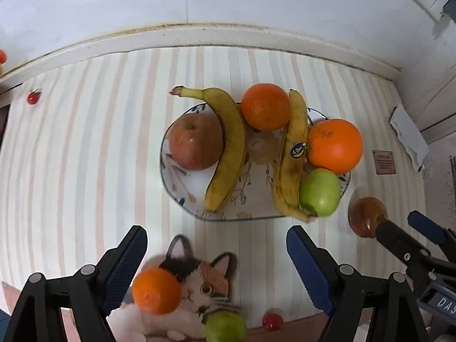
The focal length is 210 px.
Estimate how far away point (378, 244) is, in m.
0.272
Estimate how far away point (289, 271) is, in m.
0.257
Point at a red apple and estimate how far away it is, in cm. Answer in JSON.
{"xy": [196, 141], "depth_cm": 21.4}
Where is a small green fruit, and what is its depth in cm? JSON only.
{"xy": [225, 330], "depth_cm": 19.4}
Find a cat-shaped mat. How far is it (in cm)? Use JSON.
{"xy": [201, 278], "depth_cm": 24.9}
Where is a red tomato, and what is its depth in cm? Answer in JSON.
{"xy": [273, 320], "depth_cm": 22.2}
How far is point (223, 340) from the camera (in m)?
0.188
